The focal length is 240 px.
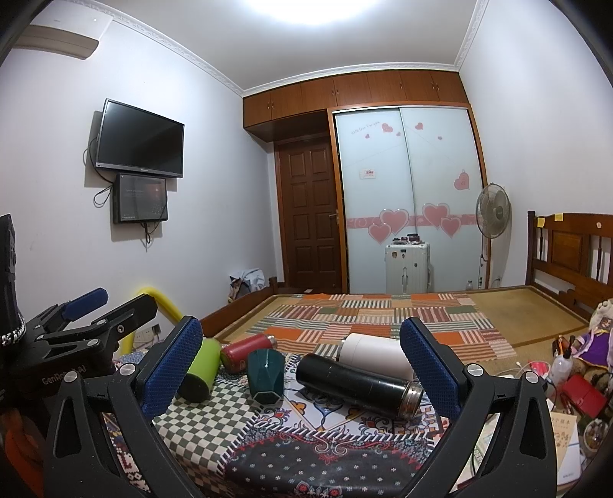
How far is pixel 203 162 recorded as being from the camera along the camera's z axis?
1857mm

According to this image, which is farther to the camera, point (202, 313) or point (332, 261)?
point (332, 261)

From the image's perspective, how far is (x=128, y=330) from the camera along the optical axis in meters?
0.11

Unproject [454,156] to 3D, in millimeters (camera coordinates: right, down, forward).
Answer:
(1520, -959, 1819)

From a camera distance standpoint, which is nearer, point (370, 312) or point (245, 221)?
point (370, 312)

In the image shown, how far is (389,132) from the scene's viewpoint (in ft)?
6.62

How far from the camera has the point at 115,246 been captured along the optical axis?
42.43 inches

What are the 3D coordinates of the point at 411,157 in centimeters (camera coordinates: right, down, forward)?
(108.6, -94.1, 198.2)

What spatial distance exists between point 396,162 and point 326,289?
1.77 meters

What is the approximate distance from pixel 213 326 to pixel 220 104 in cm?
218.4

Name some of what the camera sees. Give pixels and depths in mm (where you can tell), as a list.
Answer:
- dark green faceted cup (266, 375): 347 mm
- white bottle (373, 352): 358 mm
- lime green bottle (199, 368): 361 mm
- bed (517, 306)
- red bottle (245, 351)
- black flask (358, 383): 303 mm

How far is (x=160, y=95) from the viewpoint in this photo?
4.174 feet

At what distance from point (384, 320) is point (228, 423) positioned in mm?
940

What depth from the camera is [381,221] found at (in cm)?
218.8

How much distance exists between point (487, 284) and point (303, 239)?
227.1cm

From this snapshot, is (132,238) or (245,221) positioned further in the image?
(245,221)

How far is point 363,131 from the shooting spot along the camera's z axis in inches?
82.99

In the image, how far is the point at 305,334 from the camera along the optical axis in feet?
3.36
